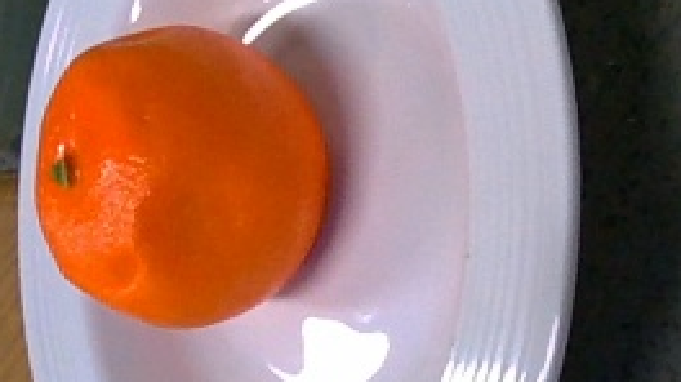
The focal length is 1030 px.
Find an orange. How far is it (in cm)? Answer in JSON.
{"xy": [184, 171], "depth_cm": 22.8}
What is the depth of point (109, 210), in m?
0.230
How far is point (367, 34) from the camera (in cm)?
25.2
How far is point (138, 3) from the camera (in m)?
0.292
